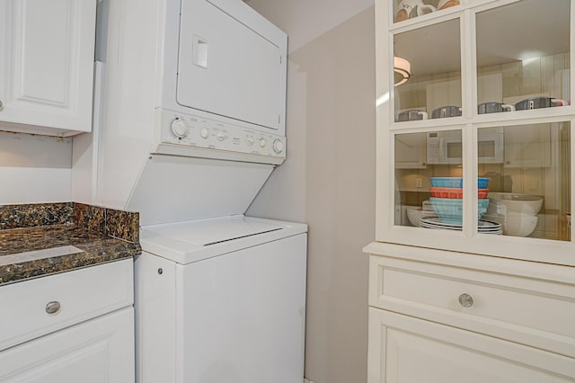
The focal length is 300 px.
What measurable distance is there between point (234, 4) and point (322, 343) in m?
1.80

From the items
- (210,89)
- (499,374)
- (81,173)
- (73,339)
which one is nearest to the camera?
(499,374)

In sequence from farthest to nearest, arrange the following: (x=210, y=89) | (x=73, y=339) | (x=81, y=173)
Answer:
(x=81, y=173) > (x=210, y=89) > (x=73, y=339)

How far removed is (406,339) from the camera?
1.01 m

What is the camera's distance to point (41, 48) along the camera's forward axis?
50.1 inches

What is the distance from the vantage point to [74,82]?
1.38 metres

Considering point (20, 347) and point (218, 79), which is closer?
point (20, 347)

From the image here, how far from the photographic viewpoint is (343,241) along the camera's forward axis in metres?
1.59

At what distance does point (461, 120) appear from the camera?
0.96 m

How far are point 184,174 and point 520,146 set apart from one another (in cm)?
128

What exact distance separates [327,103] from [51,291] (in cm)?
144

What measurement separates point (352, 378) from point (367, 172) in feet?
3.46

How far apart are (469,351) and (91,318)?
1291 millimetres

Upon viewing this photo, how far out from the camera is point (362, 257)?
153cm

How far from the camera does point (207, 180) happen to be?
1520 mm

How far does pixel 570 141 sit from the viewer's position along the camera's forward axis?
0.82 metres

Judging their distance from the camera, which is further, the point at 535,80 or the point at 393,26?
the point at 393,26

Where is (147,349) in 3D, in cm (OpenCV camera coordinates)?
(-56, 63, 120)

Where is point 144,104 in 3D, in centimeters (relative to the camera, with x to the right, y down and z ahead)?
(-58, -35, 122)

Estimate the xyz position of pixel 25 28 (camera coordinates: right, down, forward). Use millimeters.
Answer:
(-1061, -660, 1221)

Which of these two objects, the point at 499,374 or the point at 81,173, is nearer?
the point at 499,374

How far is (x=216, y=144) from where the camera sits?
4.45 feet

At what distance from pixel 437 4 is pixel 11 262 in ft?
5.30
